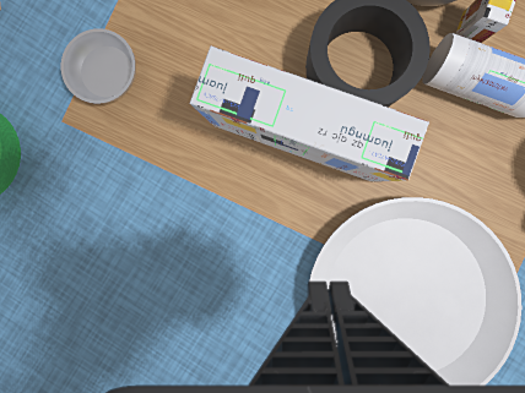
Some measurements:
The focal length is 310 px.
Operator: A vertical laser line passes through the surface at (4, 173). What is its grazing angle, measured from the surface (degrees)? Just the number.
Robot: 0
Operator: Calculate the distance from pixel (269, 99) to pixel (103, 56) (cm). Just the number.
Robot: 20.9
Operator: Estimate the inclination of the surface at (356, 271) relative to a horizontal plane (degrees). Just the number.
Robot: 0
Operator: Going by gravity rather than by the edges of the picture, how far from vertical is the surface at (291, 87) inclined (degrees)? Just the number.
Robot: 90
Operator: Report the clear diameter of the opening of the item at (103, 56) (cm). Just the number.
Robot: 6.9
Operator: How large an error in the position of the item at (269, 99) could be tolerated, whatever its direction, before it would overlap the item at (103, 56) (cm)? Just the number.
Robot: 8.8
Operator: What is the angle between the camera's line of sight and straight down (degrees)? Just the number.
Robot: 4
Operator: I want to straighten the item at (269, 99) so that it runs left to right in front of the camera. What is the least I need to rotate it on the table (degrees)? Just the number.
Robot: 20
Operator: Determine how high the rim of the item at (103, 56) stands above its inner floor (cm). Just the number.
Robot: 1.6
